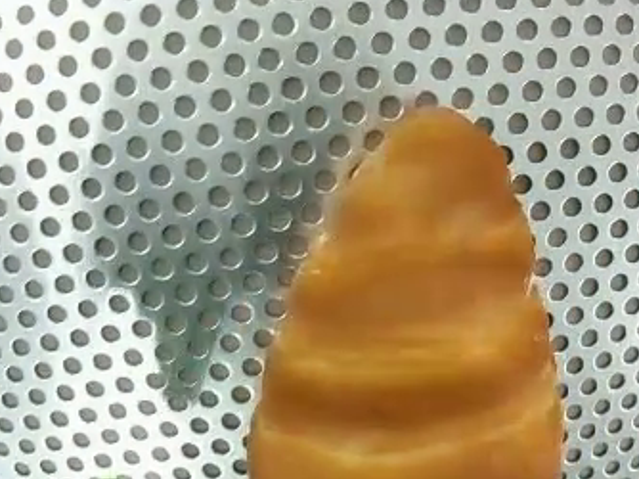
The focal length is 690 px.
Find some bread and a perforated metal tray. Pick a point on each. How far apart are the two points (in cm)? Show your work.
Bread: at (408, 432), depth ≈ 12.7 cm
Perforated metal tray: at (77, 100), depth ≈ 14.2 cm
Difference across the image ≈ 9.9 cm
Depth difference = 14.2 - 12.7 = 1.5 cm
Straight-line distance = √(difference across the image² + depth difference²) = √(9.9² + 1.5²) = 10.0 cm
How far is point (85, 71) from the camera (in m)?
0.140
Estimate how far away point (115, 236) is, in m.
0.153
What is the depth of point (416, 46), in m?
0.144
